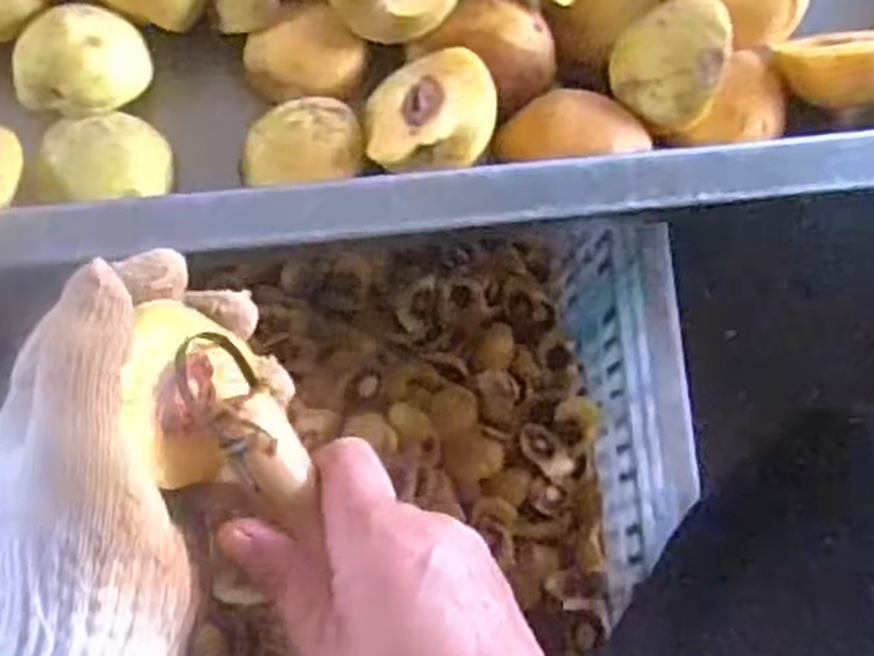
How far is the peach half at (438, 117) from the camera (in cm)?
42.8
